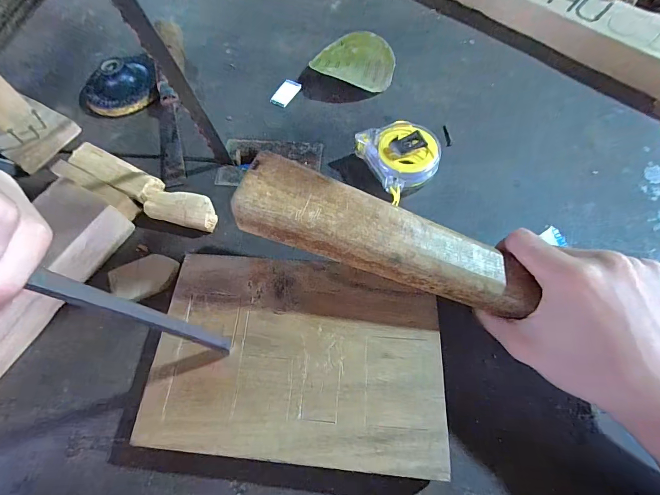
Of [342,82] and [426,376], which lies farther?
[342,82]

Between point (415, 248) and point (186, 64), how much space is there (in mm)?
375

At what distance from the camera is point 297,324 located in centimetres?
26.0

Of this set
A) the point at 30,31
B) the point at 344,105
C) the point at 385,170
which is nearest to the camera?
the point at 385,170

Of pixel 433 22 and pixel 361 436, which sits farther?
pixel 433 22

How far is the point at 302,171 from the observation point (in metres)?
0.240

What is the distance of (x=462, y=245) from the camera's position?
0.774 feet

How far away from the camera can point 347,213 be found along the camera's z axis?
0.232 metres

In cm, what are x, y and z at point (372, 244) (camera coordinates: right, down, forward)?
(2.8, -0.2, 22.7)

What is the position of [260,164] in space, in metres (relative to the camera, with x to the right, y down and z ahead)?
(-0.047, -0.056, 0.238)

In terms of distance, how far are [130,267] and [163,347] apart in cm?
9.5

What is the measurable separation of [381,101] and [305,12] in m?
0.205

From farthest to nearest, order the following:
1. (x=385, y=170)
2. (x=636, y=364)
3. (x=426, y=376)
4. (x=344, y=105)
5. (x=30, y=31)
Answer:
1. (x=30, y=31)
2. (x=344, y=105)
3. (x=385, y=170)
4. (x=426, y=376)
5. (x=636, y=364)

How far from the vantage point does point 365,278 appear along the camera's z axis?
0.888ft

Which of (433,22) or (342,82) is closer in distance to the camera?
(342,82)

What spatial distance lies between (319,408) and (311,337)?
0.049m

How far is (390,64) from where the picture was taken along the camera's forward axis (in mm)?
417

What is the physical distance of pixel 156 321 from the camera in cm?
20.6

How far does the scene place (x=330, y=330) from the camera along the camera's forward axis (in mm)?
256

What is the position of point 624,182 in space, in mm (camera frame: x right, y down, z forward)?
(279, -62, 328)

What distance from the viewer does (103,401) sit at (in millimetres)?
269

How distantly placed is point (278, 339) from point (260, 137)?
0.232 meters

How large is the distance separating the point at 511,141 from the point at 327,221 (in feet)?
0.826
